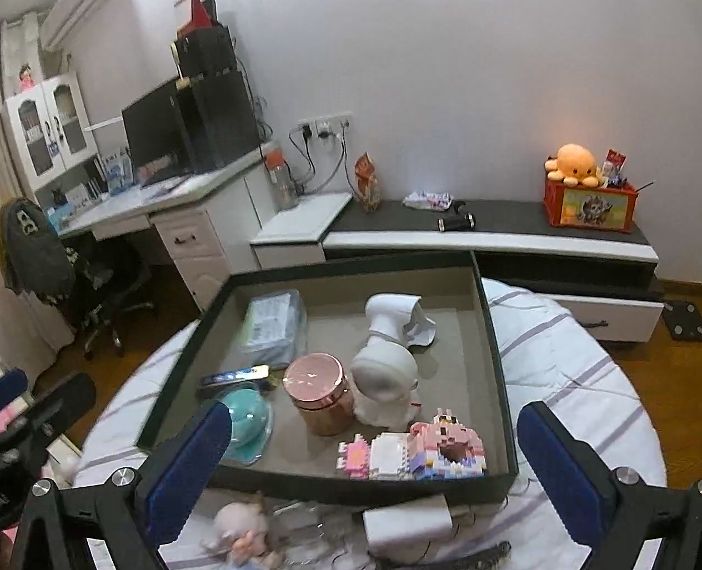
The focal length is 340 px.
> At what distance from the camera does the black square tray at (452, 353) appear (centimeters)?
29.7cm
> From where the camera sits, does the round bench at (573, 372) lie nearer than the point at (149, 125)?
yes
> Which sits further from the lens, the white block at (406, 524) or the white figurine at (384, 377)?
the white figurine
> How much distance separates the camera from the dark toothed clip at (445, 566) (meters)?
0.147m
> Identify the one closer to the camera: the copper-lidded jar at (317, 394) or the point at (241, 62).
the copper-lidded jar at (317, 394)
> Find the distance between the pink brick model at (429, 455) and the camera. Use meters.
0.187m
